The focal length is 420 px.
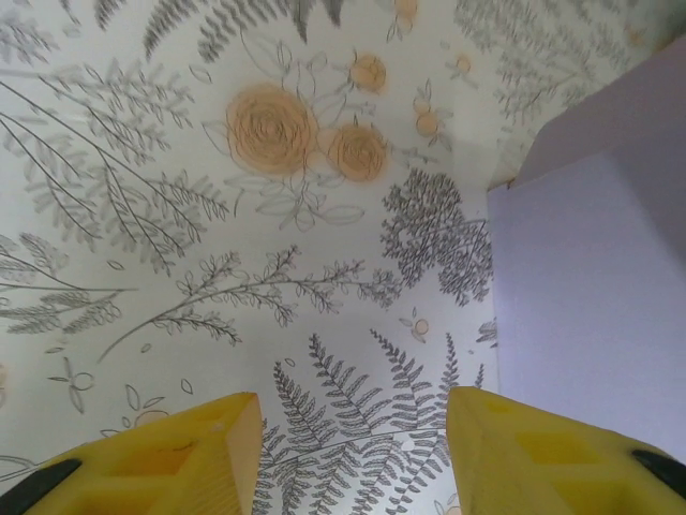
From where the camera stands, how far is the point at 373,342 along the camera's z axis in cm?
19.8

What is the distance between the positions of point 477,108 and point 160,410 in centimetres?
21.1

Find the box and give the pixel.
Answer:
[584,290]

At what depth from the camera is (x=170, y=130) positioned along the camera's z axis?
167 mm

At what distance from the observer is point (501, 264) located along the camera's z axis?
0.22 meters

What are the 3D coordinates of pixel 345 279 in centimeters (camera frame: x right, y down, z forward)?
(0.0, 1.0, 19.4)

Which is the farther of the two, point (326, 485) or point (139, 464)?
point (326, 485)

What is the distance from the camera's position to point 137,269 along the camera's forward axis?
161 mm

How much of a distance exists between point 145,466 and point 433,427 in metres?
0.17

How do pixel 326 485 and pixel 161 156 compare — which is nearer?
pixel 161 156

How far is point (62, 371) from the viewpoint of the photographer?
0.15 metres

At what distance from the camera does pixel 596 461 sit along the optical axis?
0.203ft

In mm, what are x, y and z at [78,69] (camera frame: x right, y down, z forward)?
(-101, -71, 155)

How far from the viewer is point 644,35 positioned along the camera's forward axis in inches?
11.04

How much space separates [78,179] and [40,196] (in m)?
0.01

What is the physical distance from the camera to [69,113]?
0.505ft

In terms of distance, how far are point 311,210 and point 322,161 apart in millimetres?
23

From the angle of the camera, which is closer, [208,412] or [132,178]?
[208,412]
